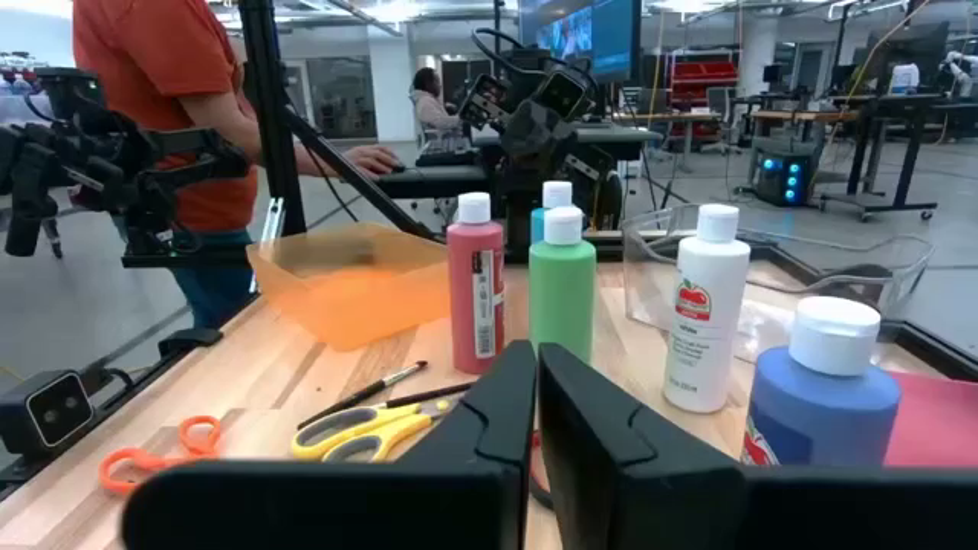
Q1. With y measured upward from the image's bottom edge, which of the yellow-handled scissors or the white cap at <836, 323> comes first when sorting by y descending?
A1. The white cap.

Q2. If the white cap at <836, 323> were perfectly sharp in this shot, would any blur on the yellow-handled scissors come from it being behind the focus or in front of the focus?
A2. Behind the focus.

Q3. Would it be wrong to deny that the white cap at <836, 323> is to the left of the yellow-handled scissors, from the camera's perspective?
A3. No.

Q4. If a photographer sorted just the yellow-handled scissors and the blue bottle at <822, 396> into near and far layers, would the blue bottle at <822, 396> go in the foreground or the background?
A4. The foreground.

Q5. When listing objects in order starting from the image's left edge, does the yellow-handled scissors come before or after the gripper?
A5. Before.

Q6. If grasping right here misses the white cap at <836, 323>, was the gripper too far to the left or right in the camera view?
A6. Left.

